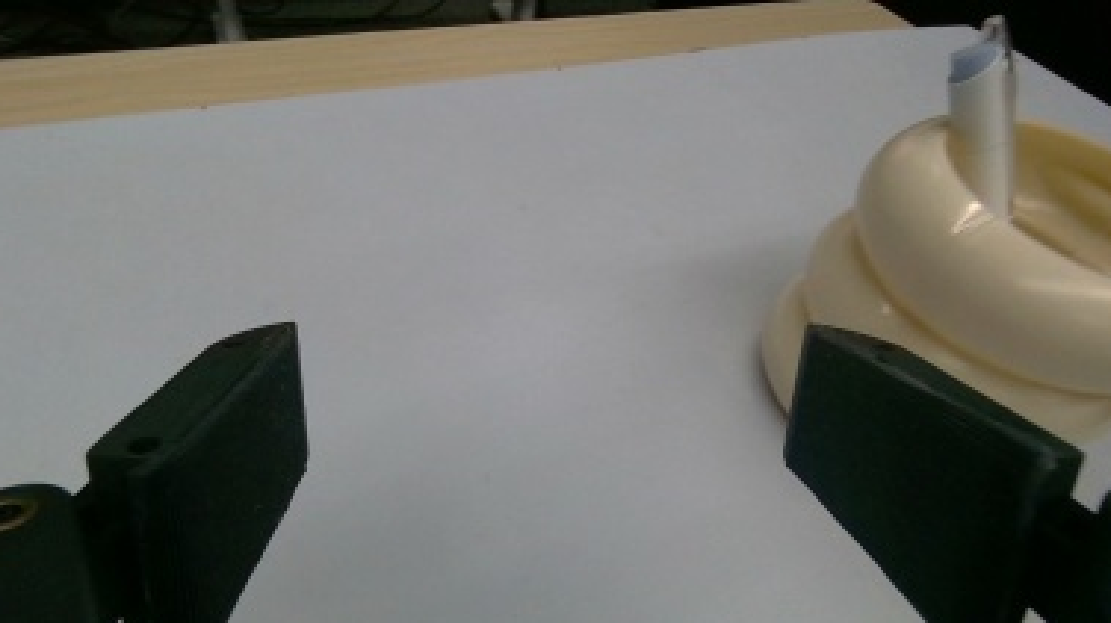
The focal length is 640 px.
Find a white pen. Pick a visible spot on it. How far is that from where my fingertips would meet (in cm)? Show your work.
Where the fingertips would meet: pixel (563, 391), depth ≈ 11.2 cm
White pen: pixel (982, 66), depth ≈ 17.6 cm
Forward = object depth − fingertip depth = 17.6 − 11.2 = 6.4 cm
Right of the fingertips ≈ 12.3 cm
Down from the fingertips ≈ -8.7 cm
Straight-line distance = √(forward² + right² + down²) = √(6.4² + 12.3² + (-8.7)²) = 16.4 cm
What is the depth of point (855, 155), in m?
0.365
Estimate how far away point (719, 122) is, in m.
0.364
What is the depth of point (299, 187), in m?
0.276
